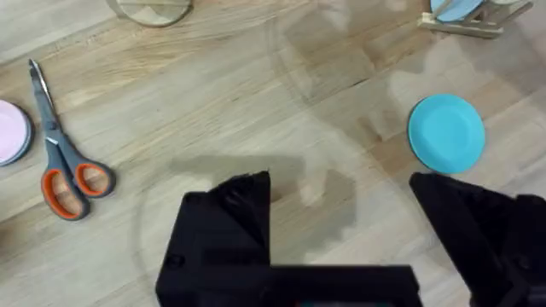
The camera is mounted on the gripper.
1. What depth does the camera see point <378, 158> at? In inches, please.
Point <378, 158> has a depth from the camera of 17.1 inches.
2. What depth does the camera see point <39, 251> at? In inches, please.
Point <39, 251> has a depth from the camera of 14.7 inches.
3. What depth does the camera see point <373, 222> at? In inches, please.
Point <373, 222> has a depth from the camera of 16.6 inches.
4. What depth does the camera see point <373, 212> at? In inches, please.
Point <373, 212> has a depth from the camera of 16.7 inches.
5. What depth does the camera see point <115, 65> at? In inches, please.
Point <115, 65> has a depth from the camera of 16.1 inches.
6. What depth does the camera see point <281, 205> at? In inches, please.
Point <281, 205> has a depth from the camera of 16.2 inches.
